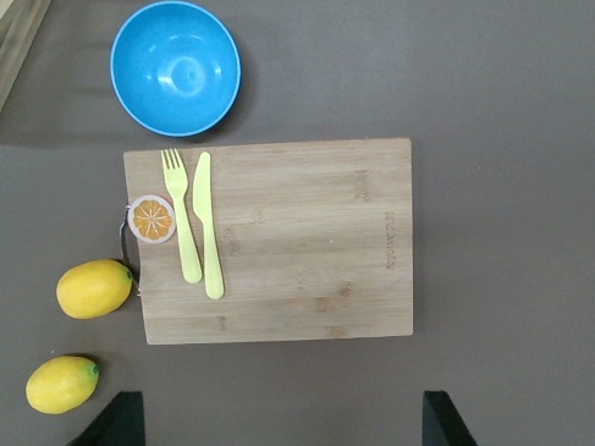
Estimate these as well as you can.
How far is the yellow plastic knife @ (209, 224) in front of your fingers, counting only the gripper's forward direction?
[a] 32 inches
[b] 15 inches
[b]
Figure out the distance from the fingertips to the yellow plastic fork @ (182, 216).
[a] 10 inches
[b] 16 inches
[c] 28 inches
[b]
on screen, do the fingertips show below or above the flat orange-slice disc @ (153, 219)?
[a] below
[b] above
[a]
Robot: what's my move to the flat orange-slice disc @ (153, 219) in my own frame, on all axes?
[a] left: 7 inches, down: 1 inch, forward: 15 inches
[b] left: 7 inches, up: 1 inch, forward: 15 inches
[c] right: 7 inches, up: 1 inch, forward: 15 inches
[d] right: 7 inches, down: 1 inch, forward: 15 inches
[b]
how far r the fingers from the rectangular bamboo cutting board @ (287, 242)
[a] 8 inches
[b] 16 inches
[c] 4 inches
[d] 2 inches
[b]
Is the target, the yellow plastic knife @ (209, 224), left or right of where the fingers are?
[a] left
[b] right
[a]
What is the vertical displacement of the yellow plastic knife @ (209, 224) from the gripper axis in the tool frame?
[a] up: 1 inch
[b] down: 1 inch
[a]
